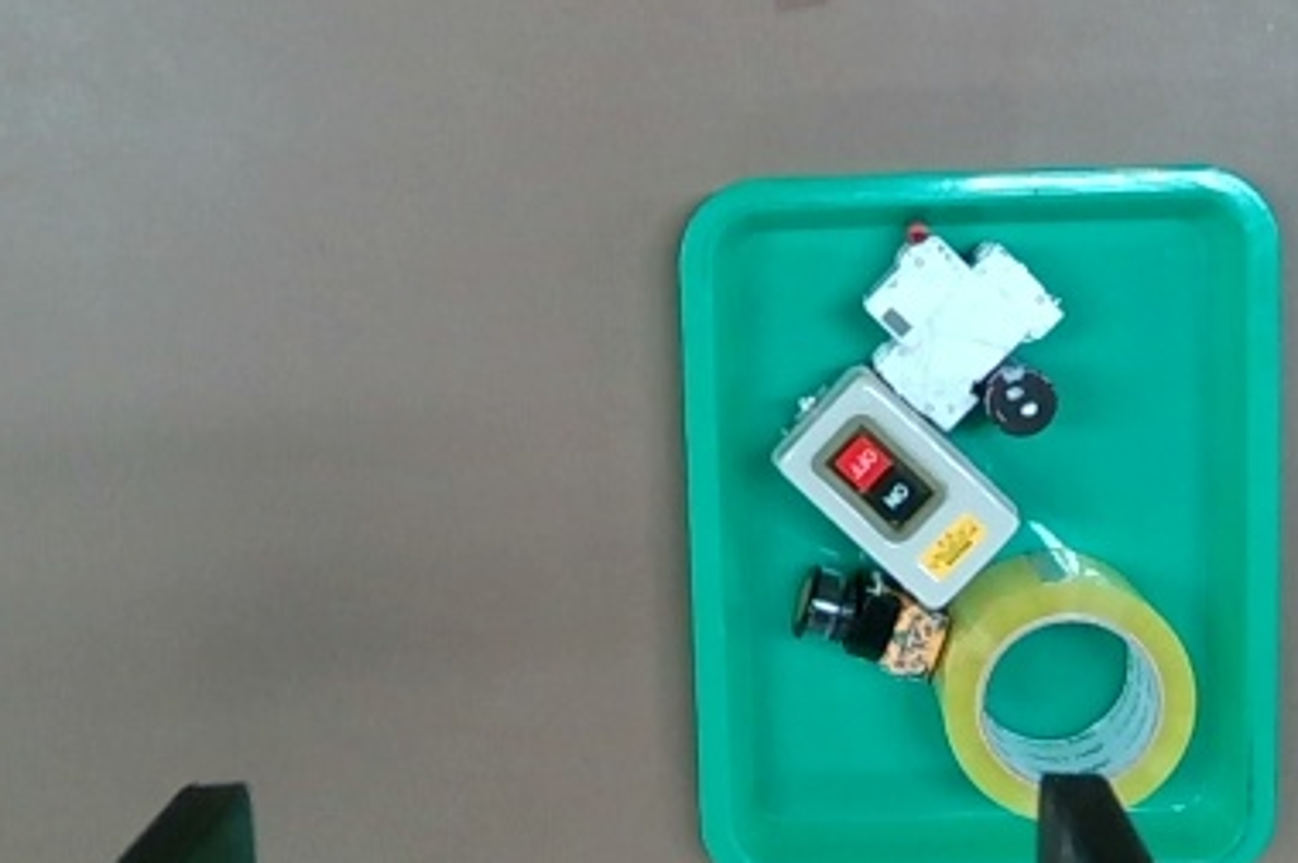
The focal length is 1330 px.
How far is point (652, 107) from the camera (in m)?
0.60
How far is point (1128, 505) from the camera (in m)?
0.62
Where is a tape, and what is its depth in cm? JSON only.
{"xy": [1049, 587], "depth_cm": 57.4}
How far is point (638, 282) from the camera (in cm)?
61.2
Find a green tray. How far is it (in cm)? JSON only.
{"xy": [837, 792], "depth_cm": 63.4}
